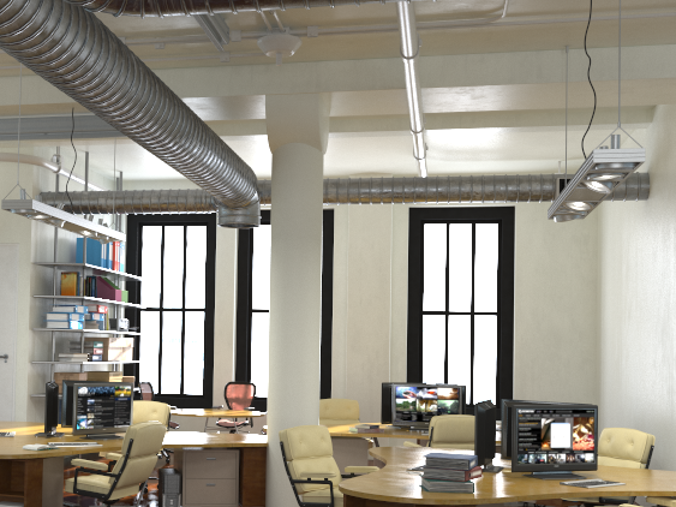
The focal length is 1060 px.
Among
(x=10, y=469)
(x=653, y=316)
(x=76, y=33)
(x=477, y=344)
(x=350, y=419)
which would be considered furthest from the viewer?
(x=477, y=344)

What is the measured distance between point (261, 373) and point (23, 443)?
14296 millimetres

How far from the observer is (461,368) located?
968 inches

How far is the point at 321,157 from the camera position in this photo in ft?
35.5

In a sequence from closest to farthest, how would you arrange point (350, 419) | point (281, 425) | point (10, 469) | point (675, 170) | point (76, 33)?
1. point (76, 33)
2. point (10, 469)
3. point (281, 425)
4. point (675, 170)
5. point (350, 419)

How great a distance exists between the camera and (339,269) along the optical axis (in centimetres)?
1722

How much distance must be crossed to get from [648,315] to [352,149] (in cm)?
451

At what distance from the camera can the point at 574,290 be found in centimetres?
1687

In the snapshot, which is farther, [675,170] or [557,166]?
[557,166]

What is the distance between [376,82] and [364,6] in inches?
62.2

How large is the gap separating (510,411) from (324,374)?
8.21 m

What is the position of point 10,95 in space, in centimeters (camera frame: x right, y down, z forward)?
(-337, -165, 1072)

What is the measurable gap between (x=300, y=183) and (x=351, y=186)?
2551 millimetres

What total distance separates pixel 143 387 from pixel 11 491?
21.7 feet

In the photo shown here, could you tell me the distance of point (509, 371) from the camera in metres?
17.0

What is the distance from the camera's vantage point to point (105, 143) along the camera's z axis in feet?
44.6

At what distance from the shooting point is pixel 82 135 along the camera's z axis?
1114 cm

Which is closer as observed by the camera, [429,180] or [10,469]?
[10,469]

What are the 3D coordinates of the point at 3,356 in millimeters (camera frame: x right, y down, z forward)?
(-4470, 1368, 13767)

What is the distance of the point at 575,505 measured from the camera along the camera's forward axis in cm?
1184

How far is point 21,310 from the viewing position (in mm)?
13832

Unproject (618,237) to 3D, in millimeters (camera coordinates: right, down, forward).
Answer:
(3617, -192, 14902)

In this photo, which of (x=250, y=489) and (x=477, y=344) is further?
(x=477, y=344)
